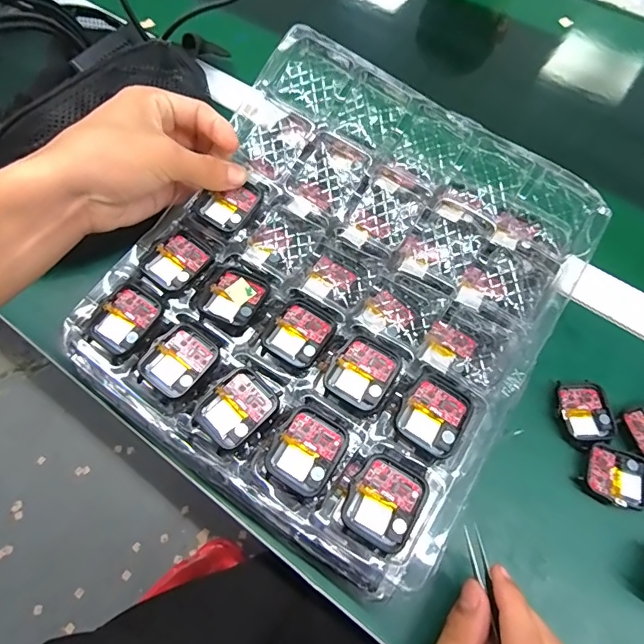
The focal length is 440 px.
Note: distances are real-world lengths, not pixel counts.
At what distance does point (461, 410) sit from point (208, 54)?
1.479 ft

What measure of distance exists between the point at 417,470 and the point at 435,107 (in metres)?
0.26

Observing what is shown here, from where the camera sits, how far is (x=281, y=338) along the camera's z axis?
10.95 inches

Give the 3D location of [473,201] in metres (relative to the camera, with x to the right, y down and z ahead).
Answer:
(0.107, -0.086, 0.311)

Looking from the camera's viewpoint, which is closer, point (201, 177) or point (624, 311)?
point (201, 177)

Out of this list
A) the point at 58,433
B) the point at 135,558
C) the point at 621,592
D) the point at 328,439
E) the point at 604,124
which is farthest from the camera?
the point at 58,433

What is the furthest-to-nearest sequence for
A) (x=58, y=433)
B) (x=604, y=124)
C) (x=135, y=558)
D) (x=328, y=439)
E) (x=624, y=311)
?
(x=58, y=433), (x=135, y=558), (x=604, y=124), (x=624, y=311), (x=328, y=439)

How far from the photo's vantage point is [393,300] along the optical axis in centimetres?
29.7

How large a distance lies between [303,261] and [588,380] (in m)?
0.24

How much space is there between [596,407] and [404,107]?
263 millimetres

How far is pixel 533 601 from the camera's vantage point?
0.28 meters

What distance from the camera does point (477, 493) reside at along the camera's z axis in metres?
0.31

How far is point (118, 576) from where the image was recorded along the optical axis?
0.88 metres

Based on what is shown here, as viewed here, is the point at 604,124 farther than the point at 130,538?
No

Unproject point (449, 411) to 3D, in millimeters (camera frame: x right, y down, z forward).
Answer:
(75, 52, 258)

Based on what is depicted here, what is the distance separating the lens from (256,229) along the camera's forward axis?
12.42 inches

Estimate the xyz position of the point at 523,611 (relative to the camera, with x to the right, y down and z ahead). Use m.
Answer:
(0.105, 0.151, 0.229)

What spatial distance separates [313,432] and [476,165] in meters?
0.22

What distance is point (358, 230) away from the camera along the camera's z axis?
0.32 metres

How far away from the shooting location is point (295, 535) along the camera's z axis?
25.5cm

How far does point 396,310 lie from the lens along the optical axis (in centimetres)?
29.4

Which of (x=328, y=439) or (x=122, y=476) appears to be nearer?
(x=328, y=439)

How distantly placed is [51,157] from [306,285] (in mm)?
168
